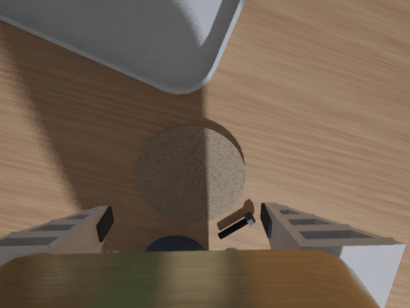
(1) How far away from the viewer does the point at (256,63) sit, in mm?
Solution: 158
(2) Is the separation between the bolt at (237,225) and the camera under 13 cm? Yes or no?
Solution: no
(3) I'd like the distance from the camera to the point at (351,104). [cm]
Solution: 16.8
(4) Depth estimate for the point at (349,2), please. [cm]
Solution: 14.4
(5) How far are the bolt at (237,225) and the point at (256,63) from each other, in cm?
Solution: 12.8
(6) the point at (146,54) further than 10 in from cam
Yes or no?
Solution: no
